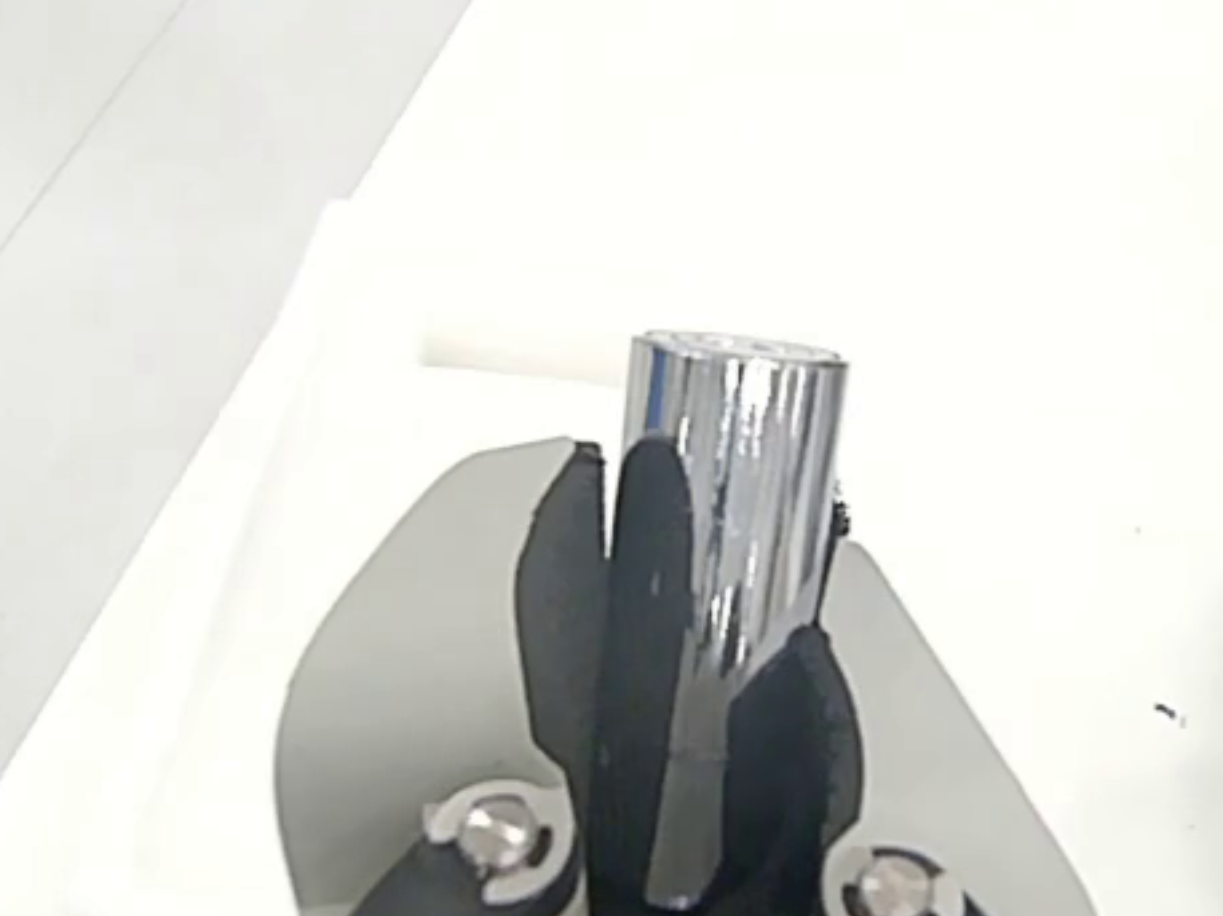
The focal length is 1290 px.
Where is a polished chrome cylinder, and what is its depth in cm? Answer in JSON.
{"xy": [745, 413], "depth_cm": 11.5}
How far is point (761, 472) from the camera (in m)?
0.12
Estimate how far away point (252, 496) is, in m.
0.46
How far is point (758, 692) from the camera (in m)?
0.12
